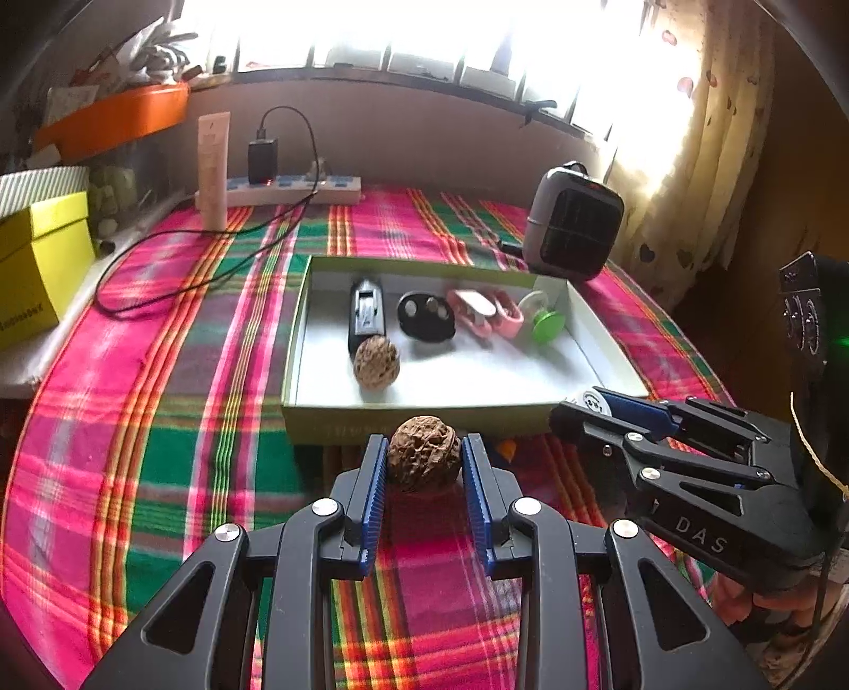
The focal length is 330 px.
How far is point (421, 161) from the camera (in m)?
0.542
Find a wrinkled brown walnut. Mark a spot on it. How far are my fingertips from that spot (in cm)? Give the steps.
Where the fingertips would meet: pixel (423, 445), depth: about 13.1 cm
Wrinkled brown walnut: pixel (423, 454), depth: about 10.7 cm
Ahead = object depth - fingertip depth = 10.7 - 13.1 = -2.4 cm
Right of the fingertips: about 0.0 cm
Down from the fingertips: about -0.3 cm
Total distance = sqrt(ahead^2 + right^2 + down^2) = sqrt((-2.4)^2 + 0.0^2 + (-0.3)^2) = 2.4 cm
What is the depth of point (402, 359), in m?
0.223
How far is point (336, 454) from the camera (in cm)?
16.6
